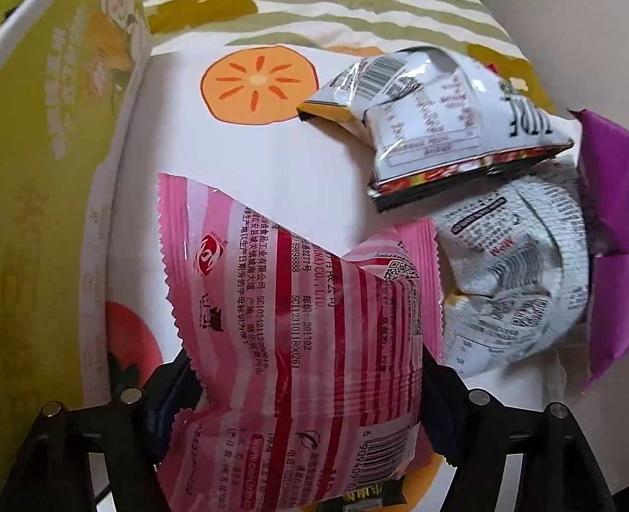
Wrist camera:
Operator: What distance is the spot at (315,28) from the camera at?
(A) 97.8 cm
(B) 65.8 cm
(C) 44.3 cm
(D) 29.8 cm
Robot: (C) 44.3 cm
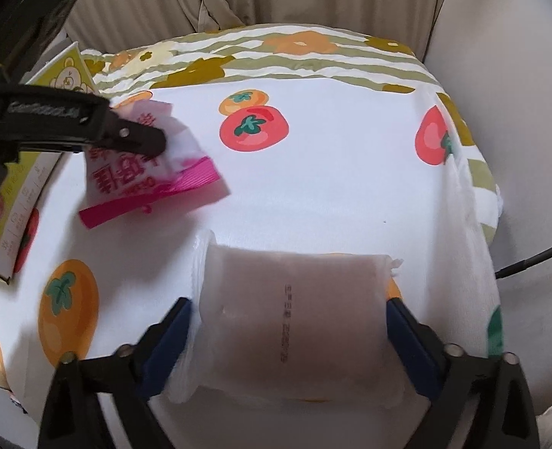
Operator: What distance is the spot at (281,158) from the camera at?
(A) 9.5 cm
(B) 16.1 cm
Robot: (B) 16.1 cm
